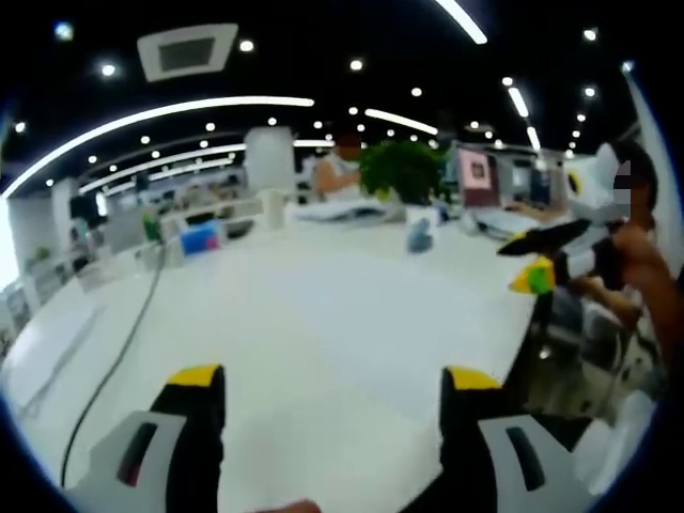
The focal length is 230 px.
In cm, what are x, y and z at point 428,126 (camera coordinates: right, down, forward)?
(224.8, -354.2, 473.2)

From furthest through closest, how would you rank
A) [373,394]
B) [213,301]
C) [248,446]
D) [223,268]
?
[223,268]
[213,301]
[373,394]
[248,446]

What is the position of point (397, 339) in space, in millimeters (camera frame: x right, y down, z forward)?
(52, 67, 195)

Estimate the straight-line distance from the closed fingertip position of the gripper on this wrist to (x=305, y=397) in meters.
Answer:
0.052

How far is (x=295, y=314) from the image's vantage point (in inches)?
9.71

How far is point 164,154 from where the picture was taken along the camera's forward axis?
3904 millimetres

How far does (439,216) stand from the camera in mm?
615

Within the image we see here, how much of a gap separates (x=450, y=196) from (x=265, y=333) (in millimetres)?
733

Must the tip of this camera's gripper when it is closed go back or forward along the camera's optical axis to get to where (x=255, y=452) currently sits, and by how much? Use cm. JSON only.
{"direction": "back", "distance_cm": 2.7}

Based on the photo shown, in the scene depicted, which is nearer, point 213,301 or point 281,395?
point 281,395

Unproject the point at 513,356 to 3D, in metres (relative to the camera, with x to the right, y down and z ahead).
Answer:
(0.152, 0.079, 0.145)

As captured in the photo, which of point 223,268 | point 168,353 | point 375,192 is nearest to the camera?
point 168,353

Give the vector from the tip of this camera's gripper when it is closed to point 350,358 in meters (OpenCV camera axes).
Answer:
(0.011, 0.026, 0.055)

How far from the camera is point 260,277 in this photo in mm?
351

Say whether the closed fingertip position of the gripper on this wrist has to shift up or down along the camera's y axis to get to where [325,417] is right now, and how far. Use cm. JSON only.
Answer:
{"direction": "down", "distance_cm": 4.8}

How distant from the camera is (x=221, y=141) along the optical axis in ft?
14.733

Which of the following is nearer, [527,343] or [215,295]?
[527,343]

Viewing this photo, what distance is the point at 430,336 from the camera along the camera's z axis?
193 mm

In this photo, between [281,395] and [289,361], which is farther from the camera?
[289,361]

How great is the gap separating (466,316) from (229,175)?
18.681 feet

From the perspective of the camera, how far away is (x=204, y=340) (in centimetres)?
20.2

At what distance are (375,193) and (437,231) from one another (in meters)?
0.257

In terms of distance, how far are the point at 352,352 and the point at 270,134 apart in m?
5.705

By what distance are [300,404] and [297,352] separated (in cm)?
5.7

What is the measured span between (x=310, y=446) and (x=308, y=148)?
5.774 m

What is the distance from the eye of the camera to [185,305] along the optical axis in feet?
0.896

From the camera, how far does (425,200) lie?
2.137 feet
